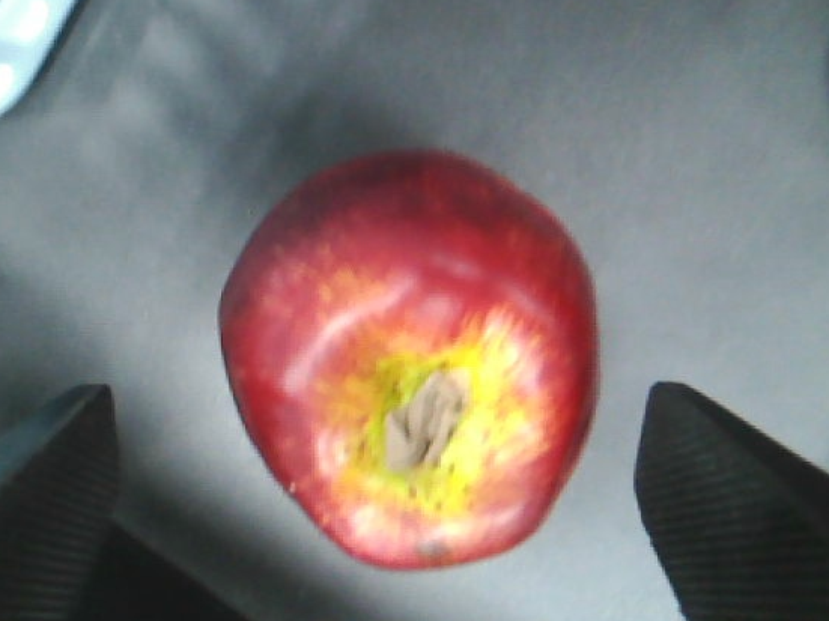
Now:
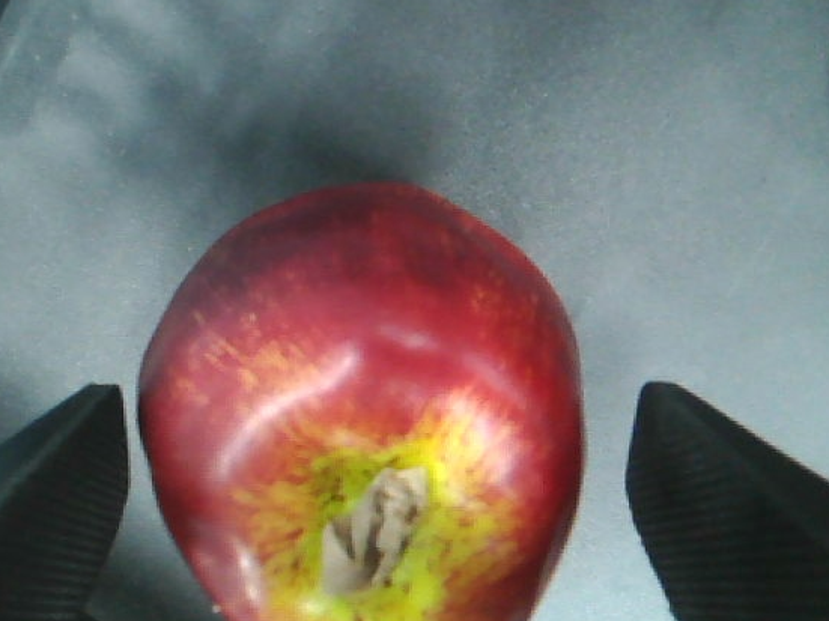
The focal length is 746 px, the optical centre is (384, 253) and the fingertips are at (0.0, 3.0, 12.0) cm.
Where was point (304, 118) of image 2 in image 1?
[354, 95]
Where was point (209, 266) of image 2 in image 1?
[281, 215]
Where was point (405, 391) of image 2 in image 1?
[453, 308]
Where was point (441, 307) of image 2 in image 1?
[483, 243]
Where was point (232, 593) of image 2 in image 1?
[307, 471]
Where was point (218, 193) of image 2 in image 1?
[275, 161]
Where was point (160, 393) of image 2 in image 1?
[247, 309]
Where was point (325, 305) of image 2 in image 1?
[388, 238]
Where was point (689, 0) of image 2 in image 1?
out of view
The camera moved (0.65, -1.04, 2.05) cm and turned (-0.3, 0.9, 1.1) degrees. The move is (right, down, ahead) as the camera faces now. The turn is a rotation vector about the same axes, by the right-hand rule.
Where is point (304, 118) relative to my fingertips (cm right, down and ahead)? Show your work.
Match in image 1: (354, 95)
Lens distortion: small
Without the rotation = (354, 95) rotated by (0.3, -0.9, -1.1) degrees = (339, 92)
Parallax in x = 339 − 304 = 35 px
Pixels from centre = 339 − 384 = -45 px
Depth = (focal length × move right − pixels from centre × move ahead) / parallax = (746 × 0.65 − (-45) × 2.05) / 35 = (484.9 − (-92.25)) / 35 = 577.15 / 35 = 16.5 cm
Right of the camera = (x − centre x) × depth / focal length = (304 − 384) × 16.5 / 746 = -1.8 cm
Down from the camera = (y − centre y) × depth / focal length = (118 − 253) × 16.5 / 746 = -3.0 cm
From the fingertips = (right, down, depth) − fingertips = (-1.8, -3.0, 16.5) − (0.0, 3.0, 12.0) = (-1.8, -6.0, 4.5) cm
Between the fingers? no
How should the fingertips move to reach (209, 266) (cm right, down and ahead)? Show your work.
Match in image 1: (281, 215)
Lens distortion: small
Without the rotation = (281, 215) rotated by (0.3, -0.9, -1.1) degrees = (268, 213)
Parallax in x = 268 − 209 = 59 px
Pixels from centre = 268 − 384 = -116 px
Depth = (focal length × move right − pixels from centre × move ahead) / parallax = (746 × 0.65 − (-116) × 2.05) / 59 = (484.9 − (-237.8)) / 59 = 722.7 / 59 = 12.2 cm
Right of the camera = (x − centre x) × depth / focal length = (209 − 384) × 12.2 / 746 = -2.9 cm
Down from the camera = (y − centre y) × depth / focal length = (266 − 253) × 12.2 / 746 = 0.2 cm
From the fingertips = (right, down, depth) − fingertips = (-2.9, 0.2, 12.2) − (0.0, 3.0, 12.0) = (-2.9, -2.8, 0.2) cm
Between the fingers? no
